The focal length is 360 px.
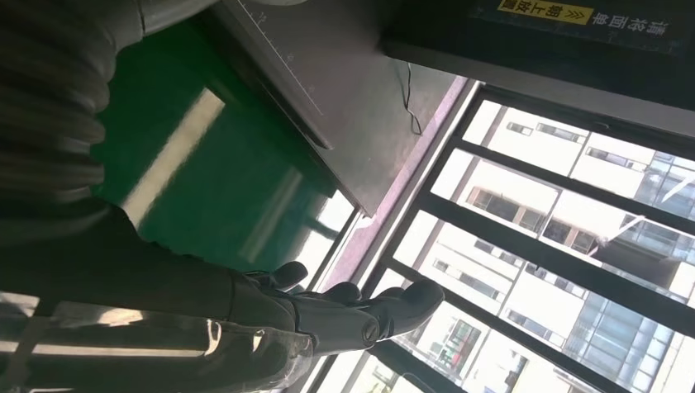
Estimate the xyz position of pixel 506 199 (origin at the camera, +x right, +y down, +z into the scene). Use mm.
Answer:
(914, 17, 2036)

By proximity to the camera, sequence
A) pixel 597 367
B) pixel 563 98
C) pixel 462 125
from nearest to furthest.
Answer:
pixel 563 98 → pixel 597 367 → pixel 462 125

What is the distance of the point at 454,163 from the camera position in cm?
211.6

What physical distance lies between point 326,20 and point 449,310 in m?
1.74

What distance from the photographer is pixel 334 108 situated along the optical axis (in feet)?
1.14

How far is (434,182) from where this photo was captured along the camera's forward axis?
2046mm

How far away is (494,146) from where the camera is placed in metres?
2.18

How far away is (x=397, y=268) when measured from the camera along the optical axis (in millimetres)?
1820

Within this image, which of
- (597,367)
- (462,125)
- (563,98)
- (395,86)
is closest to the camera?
(563,98)

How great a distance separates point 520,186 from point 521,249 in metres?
0.43

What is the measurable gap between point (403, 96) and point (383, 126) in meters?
0.05

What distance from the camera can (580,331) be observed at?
5.317 feet

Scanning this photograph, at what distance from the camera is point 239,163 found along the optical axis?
0.34m

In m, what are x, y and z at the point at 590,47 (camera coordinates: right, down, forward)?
(0.193, -0.118, 0.281)

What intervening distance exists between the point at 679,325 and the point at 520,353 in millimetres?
664

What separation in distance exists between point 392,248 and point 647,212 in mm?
1328

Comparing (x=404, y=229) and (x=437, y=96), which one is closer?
(x=437, y=96)

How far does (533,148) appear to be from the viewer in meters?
2.15

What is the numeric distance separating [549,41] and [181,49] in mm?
291

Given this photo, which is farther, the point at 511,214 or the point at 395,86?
the point at 511,214

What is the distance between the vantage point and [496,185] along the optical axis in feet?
6.83

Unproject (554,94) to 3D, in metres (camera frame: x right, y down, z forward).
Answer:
(0.174, -0.086, 0.300)

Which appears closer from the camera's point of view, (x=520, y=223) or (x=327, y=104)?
(x=327, y=104)
